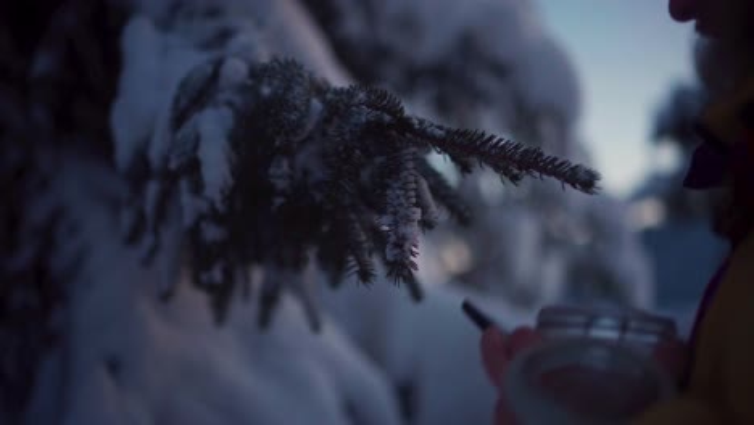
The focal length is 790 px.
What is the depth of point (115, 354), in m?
0.686
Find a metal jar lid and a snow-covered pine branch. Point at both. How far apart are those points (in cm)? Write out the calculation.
Metal jar lid: pixel (606, 325), depth ≈ 47.7 cm
Snow-covered pine branch: pixel (308, 173), depth ≈ 52.5 cm
Offset across the image ≈ 20.6 cm
Depth offset = 52.5 - 47.7 = 4.8 cm
Distance = √(offset across the image² + depth offset²) = √(20.6² + 4.8²) = 21.2 cm
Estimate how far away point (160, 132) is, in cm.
56.3
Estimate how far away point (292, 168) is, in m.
0.523
